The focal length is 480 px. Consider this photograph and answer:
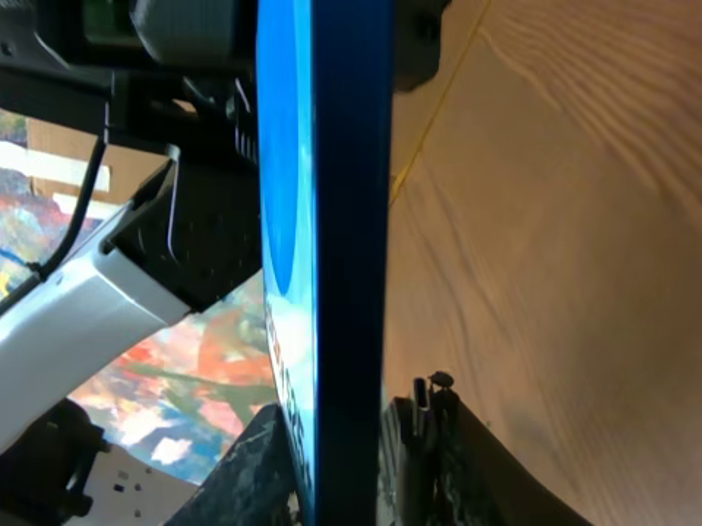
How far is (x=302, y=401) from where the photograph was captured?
0.211ft

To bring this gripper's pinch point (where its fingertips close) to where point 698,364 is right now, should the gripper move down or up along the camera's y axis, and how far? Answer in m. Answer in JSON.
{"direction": "down", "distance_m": 0.026}

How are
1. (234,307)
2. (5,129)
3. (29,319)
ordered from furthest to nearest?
(234,307) → (5,129) → (29,319)

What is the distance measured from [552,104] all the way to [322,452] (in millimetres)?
495

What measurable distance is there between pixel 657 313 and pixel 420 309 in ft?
1.17

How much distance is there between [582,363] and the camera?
14.27 inches

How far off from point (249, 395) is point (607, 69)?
1075 mm

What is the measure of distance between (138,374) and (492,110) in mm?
997

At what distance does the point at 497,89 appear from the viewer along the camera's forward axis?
0.58 metres

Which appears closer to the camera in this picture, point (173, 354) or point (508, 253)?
point (508, 253)

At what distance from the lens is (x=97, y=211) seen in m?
0.86

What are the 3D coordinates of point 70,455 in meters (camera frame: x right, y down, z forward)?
(-0.197, 0.135, 0.330)

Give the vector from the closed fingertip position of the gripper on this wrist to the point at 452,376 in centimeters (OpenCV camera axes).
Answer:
(11.5, 9.3, 44.0)

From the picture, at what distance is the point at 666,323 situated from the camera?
0.30m

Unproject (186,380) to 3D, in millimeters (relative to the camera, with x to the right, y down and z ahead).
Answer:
(-405, 290, 1164)

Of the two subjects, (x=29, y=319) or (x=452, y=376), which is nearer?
(x=29, y=319)

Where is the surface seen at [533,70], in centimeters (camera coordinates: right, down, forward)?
(19.8, -20.9, 51.4)

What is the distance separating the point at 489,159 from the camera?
0.56m

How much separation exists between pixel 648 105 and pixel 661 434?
0.23 m

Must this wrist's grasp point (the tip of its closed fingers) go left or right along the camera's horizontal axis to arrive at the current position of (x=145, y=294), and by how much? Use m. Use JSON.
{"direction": "left", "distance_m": 0.092}

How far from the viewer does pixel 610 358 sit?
1.111 feet

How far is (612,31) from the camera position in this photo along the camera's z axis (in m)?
0.41

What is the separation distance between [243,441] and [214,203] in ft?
0.47

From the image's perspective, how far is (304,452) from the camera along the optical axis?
6.3 centimetres

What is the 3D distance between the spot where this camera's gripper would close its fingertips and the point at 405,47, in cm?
9.2

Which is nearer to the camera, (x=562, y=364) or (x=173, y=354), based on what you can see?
(x=562, y=364)

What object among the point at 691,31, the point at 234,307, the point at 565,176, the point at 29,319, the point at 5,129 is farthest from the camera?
the point at 234,307
